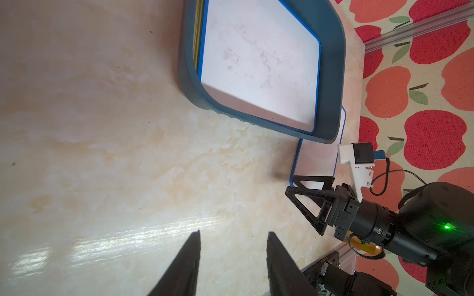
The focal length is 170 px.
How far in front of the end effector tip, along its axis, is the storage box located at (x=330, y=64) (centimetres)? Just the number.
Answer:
36
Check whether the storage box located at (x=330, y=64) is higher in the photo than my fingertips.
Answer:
yes
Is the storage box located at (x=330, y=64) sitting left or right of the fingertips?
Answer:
right
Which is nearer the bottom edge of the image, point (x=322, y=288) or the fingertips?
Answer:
point (x=322, y=288)
